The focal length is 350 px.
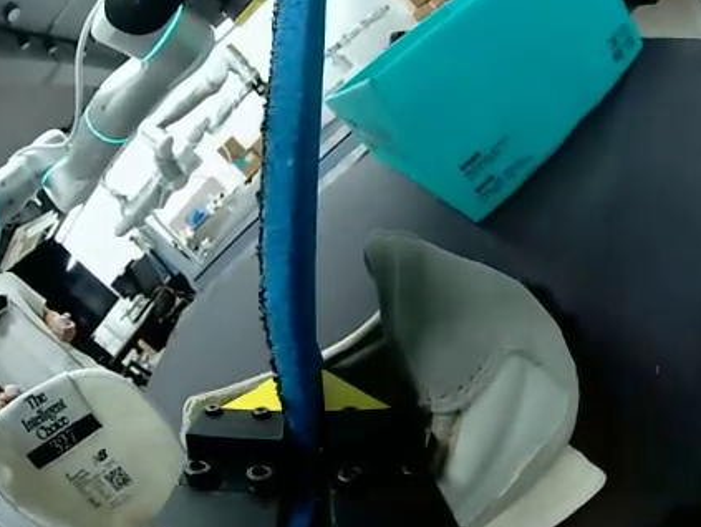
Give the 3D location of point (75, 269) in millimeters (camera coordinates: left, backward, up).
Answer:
(2303, -2274, -81)

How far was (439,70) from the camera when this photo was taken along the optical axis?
209 millimetres

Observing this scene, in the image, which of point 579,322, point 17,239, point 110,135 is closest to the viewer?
point 579,322

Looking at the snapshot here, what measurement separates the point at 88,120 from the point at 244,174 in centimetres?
401.1

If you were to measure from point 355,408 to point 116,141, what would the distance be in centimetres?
58.6

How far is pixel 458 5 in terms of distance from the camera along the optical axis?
44.8cm

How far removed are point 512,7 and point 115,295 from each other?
309.1 cm

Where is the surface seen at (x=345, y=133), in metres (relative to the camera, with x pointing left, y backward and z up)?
(0.010, -1.115, 0.435)

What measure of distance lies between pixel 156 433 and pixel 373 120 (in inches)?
12.00

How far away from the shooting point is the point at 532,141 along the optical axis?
0.795 feet

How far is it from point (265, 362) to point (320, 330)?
0.261 feet

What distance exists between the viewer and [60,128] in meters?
3.413

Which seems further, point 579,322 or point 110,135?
point 110,135

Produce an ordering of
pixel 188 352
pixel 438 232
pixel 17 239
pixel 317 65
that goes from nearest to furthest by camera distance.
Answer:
pixel 317 65 < pixel 438 232 < pixel 188 352 < pixel 17 239

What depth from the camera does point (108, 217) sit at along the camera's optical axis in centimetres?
437.7

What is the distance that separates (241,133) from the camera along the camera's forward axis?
13.402 ft

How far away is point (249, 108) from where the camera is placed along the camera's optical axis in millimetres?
3988

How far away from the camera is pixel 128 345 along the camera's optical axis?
63.39 inches

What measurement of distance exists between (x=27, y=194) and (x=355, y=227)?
2.080ft

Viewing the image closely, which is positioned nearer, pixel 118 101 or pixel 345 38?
pixel 118 101

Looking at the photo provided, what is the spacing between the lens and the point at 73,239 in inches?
174.13

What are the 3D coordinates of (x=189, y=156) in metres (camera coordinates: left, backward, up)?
(0.966, -1.883, 0.649)

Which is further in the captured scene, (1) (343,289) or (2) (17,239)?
(2) (17,239)
